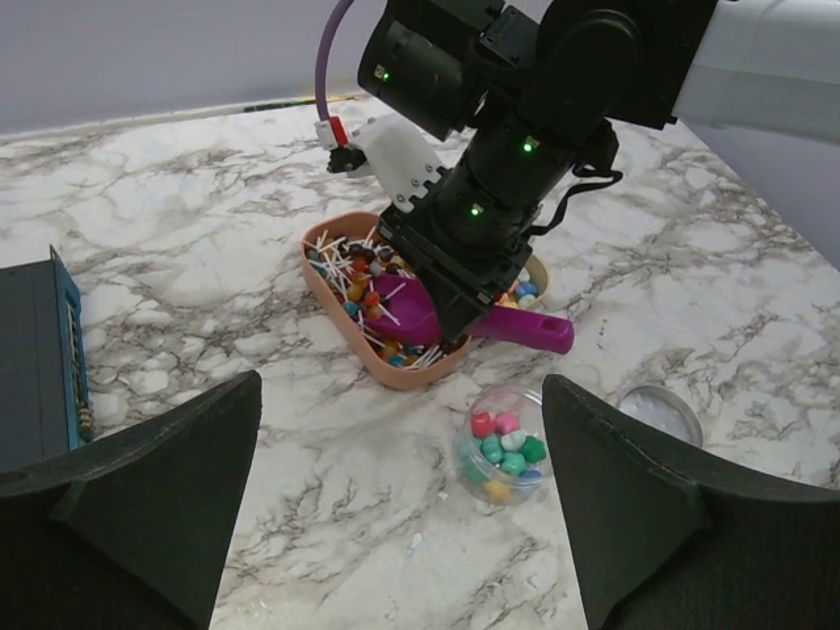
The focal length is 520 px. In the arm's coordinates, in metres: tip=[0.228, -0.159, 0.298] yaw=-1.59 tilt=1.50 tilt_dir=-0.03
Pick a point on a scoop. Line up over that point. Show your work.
Scoop: at (529, 328)
Spot straight below the gripper: (353, 571)
Gap right in the image ≈ 0.114 m
Gap up in the image ≈ 0.148 m
Image right, in the arm's axes = (cos(yaw), sin(yaw)) = (cos(-1.59), sin(-1.59)) = (-0.019, -1.000)
Image up, in the arm's axes = (-sin(yaw), cos(yaw)) = (1.000, -0.019)
Move = gap right × image right + gap up × image up = 0.114 × (-0.019, -1.000) + 0.148 × (1.000, -0.019) = (0.146, -0.117) m
Target = tip + move = (0.228, -0.159) + (0.146, -0.117) = (0.374, -0.276) m
Length of the move = √(0.146² + (-0.117)²) = 0.187 m
Lined up to begin with (within 0.02 m)? 0.187 ≥ 0.02, so no
